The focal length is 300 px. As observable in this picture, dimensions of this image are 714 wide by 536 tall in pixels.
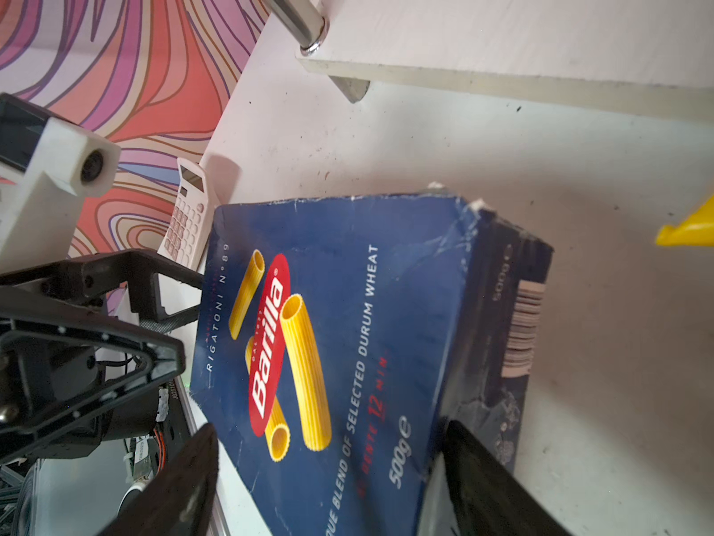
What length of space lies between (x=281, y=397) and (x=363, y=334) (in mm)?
58

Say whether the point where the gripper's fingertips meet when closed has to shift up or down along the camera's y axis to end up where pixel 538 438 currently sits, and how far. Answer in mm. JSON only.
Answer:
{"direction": "down", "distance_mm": 28}

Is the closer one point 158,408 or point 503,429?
point 503,429

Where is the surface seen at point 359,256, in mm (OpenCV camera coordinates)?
(0, -4, 106)

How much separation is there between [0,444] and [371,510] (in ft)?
0.489

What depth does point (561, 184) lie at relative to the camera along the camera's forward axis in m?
0.180

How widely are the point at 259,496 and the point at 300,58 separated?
286 millimetres

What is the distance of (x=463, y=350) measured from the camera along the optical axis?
0.084 meters

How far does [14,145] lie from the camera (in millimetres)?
130

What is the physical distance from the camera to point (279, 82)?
15.20 inches

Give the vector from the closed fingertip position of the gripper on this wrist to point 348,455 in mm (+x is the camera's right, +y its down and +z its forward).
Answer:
(8, 9, 7)

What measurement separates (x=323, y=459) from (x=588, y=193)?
17.9cm

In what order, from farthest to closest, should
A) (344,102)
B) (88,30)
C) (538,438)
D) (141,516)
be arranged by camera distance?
1. (88,30)
2. (344,102)
3. (538,438)
4. (141,516)

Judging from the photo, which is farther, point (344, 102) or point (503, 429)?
point (344, 102)

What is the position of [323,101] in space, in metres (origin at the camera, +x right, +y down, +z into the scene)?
(-0.038, -0.170, 0.323)

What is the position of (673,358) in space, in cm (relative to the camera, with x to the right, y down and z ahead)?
(13.1, 3.5, 14.1)

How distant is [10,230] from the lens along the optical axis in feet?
0.427

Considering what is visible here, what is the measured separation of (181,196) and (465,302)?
474 millimetres

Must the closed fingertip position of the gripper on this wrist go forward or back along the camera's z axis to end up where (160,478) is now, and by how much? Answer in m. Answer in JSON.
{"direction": "back", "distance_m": 0.028}

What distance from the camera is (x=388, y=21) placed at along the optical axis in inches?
7.72

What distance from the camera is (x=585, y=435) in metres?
0.149

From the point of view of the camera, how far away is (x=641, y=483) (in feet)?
0.450

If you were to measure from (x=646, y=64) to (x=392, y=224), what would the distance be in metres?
0.105

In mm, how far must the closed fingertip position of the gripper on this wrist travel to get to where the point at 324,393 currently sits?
21

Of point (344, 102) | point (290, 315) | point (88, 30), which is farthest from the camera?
point (88, 30)

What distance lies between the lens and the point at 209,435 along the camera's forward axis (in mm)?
83

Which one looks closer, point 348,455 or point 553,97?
point 348,455
